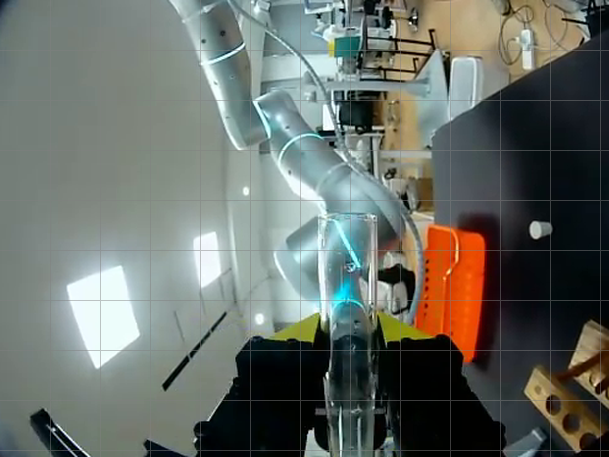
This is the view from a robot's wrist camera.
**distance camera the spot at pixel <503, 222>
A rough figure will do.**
The camera is 0.3 m from the spot at pixel <503, 222>.

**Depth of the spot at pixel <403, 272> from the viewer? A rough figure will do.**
Estimated at 2.2 m.

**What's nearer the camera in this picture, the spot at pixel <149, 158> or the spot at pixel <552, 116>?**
The spot at pixel <552, 116>, it seems.

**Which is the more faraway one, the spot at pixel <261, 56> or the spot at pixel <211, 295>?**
The spot at pixel <261, 56> lies farther out.

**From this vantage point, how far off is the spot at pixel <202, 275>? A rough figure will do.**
About 2.9 m.

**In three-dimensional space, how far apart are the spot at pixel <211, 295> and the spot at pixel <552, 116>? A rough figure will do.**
Estimated: 3.5 m.

